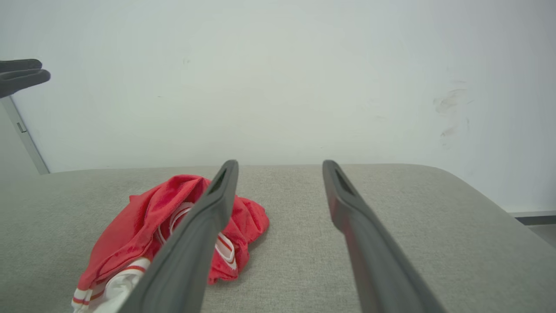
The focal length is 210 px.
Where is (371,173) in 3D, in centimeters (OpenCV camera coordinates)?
(20.1, 3.9, 45.3)

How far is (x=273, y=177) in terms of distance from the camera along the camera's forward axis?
1.488 ft

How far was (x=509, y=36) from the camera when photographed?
0.509 meters

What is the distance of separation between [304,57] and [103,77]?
23.95 inches

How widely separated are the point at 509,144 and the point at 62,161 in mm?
1526

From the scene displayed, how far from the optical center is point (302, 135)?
654mm

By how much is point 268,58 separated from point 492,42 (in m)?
0.584

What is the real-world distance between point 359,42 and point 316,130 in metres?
0.255

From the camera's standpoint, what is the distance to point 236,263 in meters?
0.233

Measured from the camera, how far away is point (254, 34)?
559 millimetres

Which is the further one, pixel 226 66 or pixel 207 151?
pixel 207 151

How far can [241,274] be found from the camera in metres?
0.246

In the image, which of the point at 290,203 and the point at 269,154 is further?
the point at 269,154

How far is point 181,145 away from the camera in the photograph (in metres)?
0.700

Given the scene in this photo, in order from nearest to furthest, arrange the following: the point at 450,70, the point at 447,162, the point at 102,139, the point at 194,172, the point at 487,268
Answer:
1. the point at 487,268
2. the point at 194,172
3. the point at 450,70
4. the point at 447,162
5. the point at 102,139

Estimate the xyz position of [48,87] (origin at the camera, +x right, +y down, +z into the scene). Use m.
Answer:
(-0.744, -0.219, 0.655)

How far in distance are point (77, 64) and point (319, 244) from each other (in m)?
0.846

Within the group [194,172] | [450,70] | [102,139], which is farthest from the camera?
[102,139]

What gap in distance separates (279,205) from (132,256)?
208 mm

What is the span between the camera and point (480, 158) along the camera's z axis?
0.637 meters

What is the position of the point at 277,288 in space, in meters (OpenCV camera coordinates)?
(0.000, 0.145, 0.229)

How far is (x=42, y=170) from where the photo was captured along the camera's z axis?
0.778 metres

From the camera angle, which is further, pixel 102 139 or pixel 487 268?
pixel 102 139
